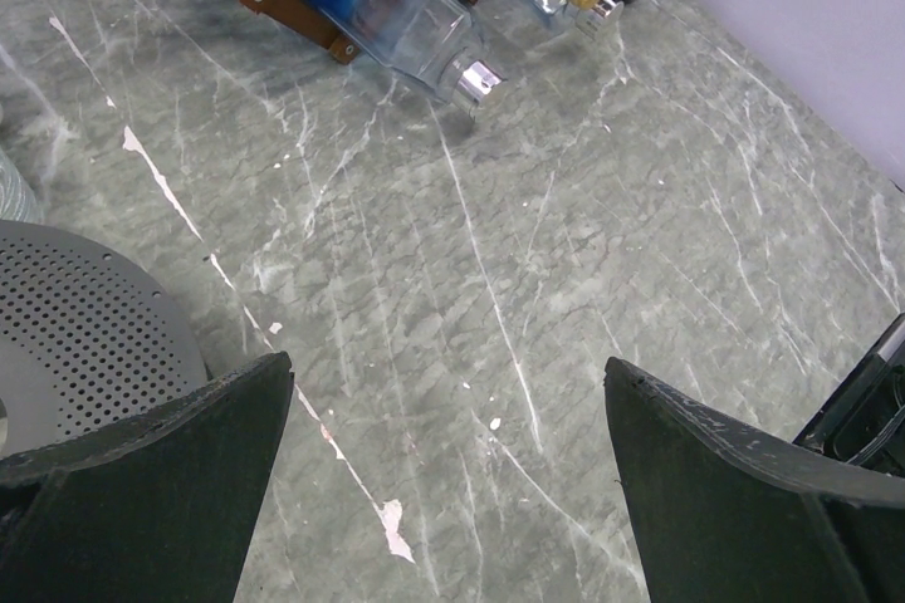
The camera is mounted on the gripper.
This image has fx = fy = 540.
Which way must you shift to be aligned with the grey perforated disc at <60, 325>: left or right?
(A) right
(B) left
(B)
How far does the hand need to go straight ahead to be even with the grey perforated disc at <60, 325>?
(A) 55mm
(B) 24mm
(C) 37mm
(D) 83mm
(A)
